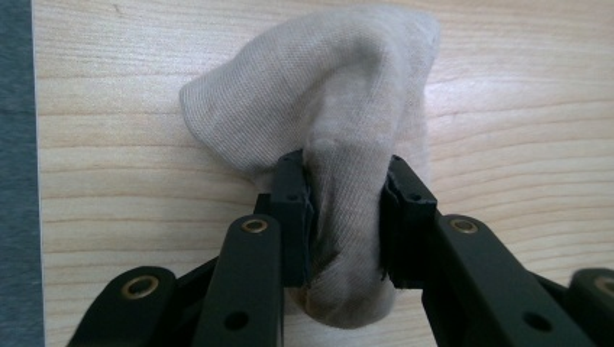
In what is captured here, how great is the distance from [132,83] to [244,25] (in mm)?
42

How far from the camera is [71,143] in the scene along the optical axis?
0.331 feet

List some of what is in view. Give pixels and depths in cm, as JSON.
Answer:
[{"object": "beige sock", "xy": [319, 109], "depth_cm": 8.8}]

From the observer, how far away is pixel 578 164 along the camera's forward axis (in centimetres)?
13.5

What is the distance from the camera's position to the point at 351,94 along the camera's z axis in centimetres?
8.4

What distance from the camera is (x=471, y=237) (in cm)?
6.9

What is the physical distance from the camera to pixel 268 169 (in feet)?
0.310

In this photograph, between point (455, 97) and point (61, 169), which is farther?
point (455, 97)

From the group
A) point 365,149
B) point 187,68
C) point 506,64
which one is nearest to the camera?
point 365,149

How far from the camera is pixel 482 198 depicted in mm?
128

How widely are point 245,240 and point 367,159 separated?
3.7 centimetres

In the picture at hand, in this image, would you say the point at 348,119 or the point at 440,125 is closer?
the point at 348,119

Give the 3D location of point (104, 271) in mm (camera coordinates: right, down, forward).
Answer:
(-67, 33, 104)

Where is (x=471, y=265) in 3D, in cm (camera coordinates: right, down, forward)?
(3.2, 1.8, 6.0)

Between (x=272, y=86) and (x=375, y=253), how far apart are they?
0.055 metres

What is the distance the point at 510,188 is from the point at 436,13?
0.077 meters

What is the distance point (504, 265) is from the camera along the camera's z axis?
0.060 metres

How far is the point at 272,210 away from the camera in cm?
7.6
